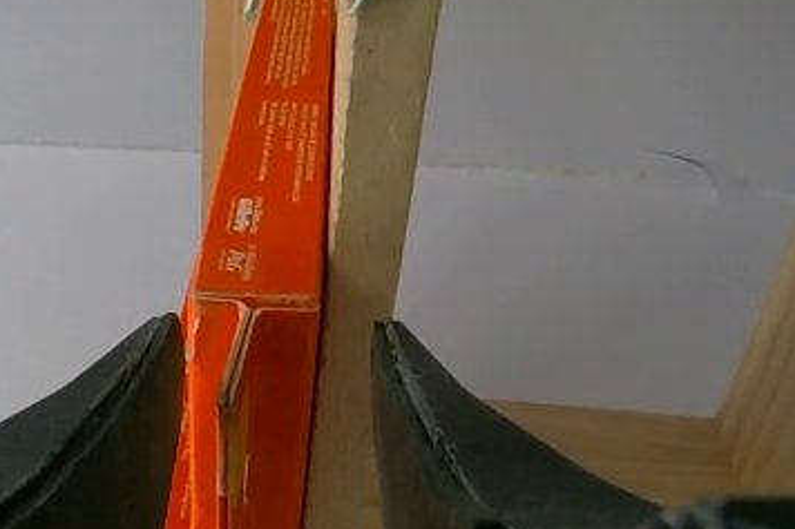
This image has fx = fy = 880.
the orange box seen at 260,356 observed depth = 16.9cm
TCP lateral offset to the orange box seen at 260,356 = left by 0.5cm
